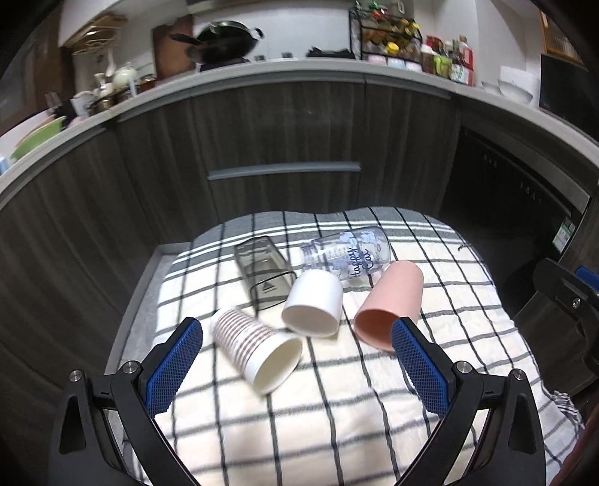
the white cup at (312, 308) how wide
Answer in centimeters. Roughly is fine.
Somewhere near 6 cm.

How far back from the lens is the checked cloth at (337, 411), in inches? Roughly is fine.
Around 8 in.

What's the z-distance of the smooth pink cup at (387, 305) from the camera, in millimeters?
The depth is 222 mm.

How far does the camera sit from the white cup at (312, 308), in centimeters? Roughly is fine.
Maybe 24 cm.

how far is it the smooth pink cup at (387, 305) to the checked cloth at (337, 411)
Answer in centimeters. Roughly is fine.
Estimated: 13 cm.

